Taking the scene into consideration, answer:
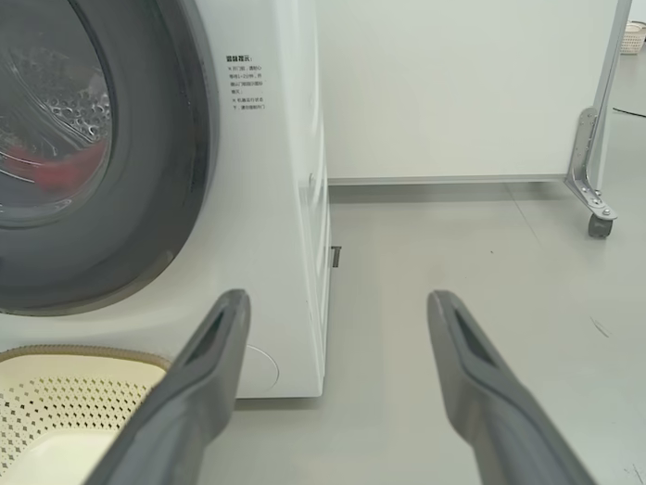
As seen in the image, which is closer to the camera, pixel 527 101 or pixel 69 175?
pixel 69 175

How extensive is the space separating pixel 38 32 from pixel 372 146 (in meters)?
0.694

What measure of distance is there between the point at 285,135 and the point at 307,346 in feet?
0.830

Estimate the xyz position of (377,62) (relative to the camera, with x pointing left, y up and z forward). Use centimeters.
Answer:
(-10.6, 35.0, 90.4)

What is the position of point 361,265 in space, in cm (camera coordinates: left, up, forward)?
(-7.4, -4.4, 87.6)

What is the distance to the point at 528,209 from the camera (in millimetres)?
1036

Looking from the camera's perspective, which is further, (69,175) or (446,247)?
(446,247)

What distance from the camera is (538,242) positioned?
922 millimetres

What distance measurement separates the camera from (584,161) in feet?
3.276

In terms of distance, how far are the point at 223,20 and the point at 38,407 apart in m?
0.516

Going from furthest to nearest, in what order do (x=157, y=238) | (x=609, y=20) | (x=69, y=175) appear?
1. (x=609, y=20)
2. (x=69, y=175)
3. (x=157, y=238)

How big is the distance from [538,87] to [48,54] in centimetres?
84.9

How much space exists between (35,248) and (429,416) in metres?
0.493

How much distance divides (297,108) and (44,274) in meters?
0.296

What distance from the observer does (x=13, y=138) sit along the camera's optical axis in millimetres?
492

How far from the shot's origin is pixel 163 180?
0.387 metres

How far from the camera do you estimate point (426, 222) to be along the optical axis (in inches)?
39.53

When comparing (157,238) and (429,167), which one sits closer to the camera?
(157,238)

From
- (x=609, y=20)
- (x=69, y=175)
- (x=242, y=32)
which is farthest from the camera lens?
(x=609, y=20)

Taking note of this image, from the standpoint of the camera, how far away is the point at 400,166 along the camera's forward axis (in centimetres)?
102.4

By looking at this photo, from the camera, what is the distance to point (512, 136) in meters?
0.975

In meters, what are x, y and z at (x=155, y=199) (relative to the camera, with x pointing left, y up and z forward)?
(0.146, 0.037, 0.398)

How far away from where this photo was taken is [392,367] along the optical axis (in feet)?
2.148
